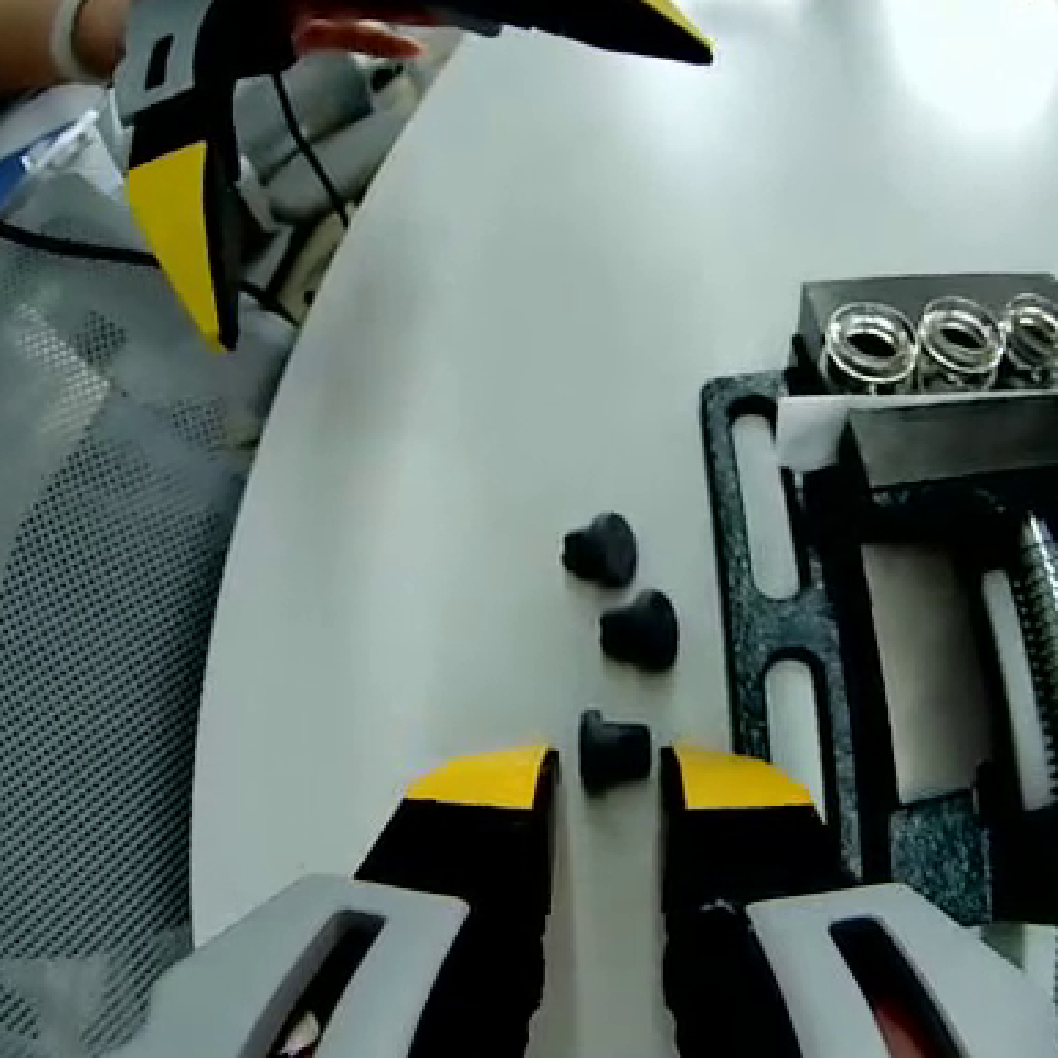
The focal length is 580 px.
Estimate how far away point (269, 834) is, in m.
0.126
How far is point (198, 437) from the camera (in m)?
0.211
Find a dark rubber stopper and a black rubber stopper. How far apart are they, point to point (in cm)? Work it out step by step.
Dark rubber stopper: at (612, 746), depth ≈ 11.5 cm
Black rubber stopper: at (637, 637), depth ≈ 12.8 cm
Difference across the image ≈ 2.2 cm
Depth difference = 12.8 - 11.5 = 1.3 cm
Distance = √(difference across the image² + depth difference²) = √(2.2² + 1.3²) = 2.6 cm
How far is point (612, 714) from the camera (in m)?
0.129
